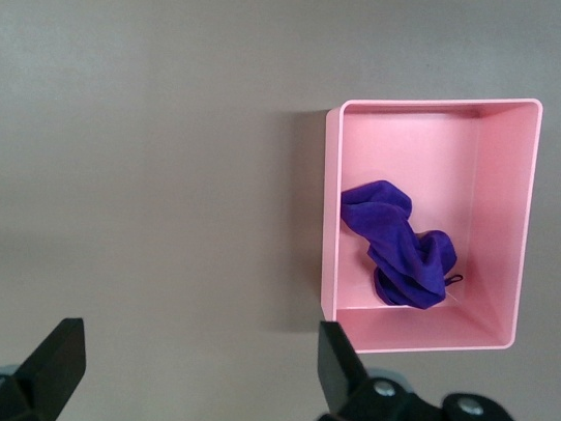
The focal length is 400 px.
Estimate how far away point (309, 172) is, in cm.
57.5
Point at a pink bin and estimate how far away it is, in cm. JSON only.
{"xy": [461, 156], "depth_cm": 57.3}
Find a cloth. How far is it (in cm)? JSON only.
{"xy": [412, 260], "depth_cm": 53.1}
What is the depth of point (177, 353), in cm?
62.0
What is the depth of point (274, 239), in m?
0.591
